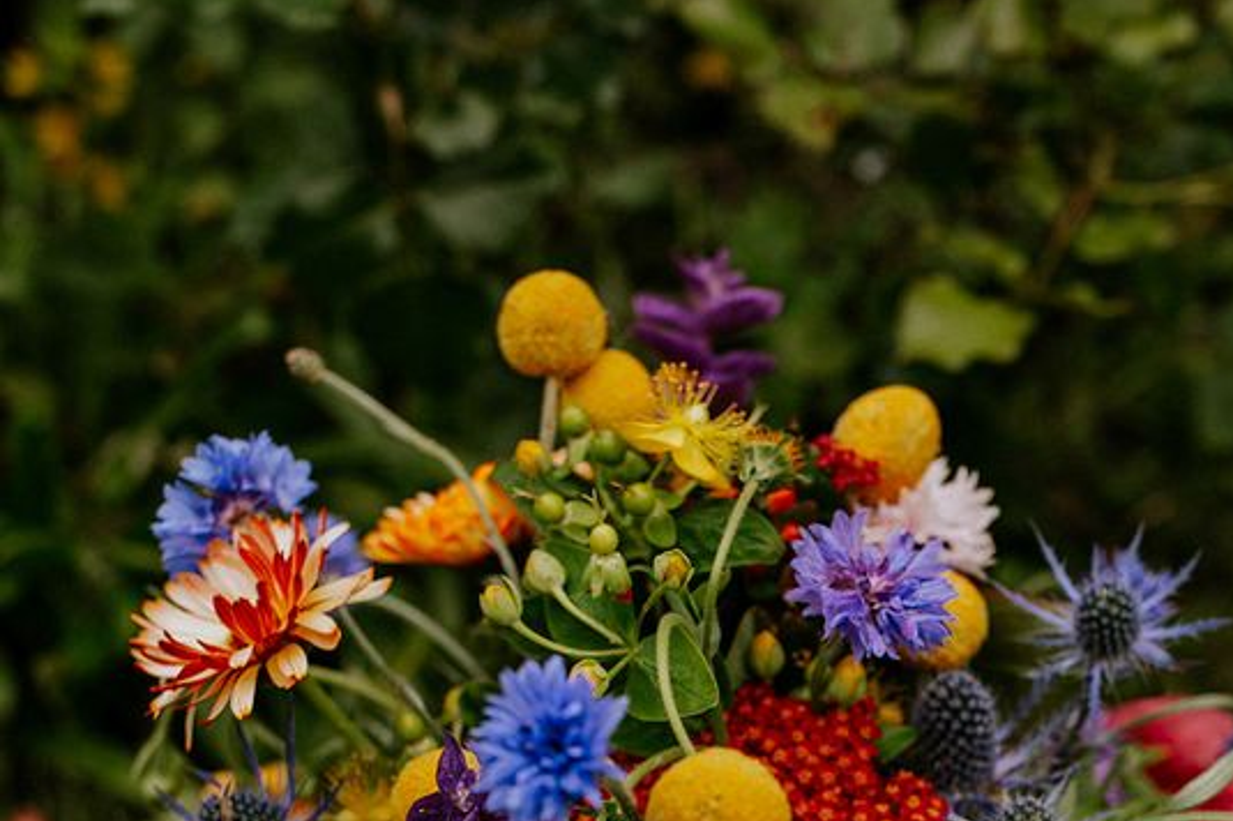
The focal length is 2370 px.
The maximum extent of the orange calendula flower at (245, 616) is roughly 2.3 inches.
The maximum extent of the green leaf at (959, 326) is roughly 1.9 inches.
Side to side, the width of the blue sea holly flower at (1112, 619) is about 1.8 inches.
Width-wise, the yellow billy button ball at (893, 434) comes in at 1.1 inches.
The estimated width of the flower stem at (409, 439) is 0.2 inches.
To fit around the pale pink bloom at (943, 517), the fingers should spread 1.2 inches.
